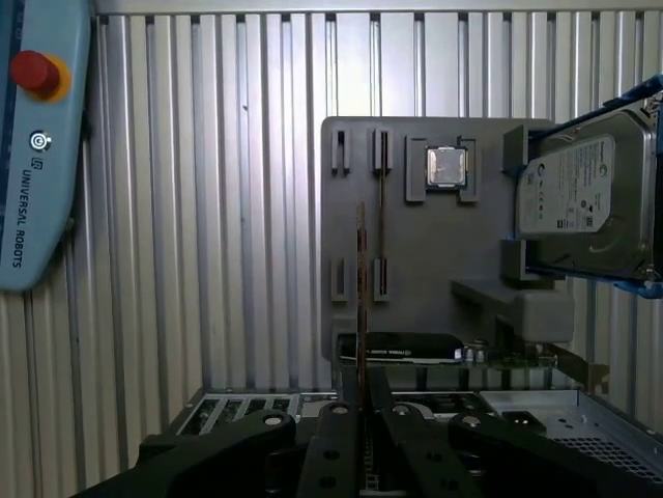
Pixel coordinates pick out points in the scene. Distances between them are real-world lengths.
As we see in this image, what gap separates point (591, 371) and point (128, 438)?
37.8 cm

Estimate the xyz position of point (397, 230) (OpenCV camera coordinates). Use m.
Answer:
(0.057, -0.020, 0.360)

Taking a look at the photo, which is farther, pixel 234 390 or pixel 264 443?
pixel 234 390

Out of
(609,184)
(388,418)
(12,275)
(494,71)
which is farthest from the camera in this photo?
(494,71)

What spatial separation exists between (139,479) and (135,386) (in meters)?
0.327

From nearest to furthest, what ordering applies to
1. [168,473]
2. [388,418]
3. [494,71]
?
1. [168,473]
2. [388,418]
3. [494,71]

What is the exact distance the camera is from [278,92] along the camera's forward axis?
0.359 m

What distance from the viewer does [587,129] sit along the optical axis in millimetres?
262

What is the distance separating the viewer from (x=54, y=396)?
14.57 inches

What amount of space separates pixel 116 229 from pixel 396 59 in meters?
0.290

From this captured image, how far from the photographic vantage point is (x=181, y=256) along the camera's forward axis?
0.364 metres

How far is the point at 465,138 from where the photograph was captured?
1.143ft

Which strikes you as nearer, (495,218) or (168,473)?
(168,473)

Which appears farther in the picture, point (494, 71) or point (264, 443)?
point (494, 71)

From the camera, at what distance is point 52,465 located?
0.371 meters

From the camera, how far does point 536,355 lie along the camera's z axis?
11.89 inches

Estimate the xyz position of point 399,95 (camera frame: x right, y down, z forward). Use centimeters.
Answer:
(5.9, -13.9, 36.0)

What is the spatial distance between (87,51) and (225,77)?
0.354 feet

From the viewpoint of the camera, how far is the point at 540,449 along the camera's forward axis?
9.6cm

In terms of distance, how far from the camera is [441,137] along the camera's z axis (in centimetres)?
35.4

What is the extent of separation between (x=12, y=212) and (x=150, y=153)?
116mm

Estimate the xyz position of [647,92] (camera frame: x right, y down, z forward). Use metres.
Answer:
(0.173, -0.088, 0.222)

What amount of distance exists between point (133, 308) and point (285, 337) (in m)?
0.139
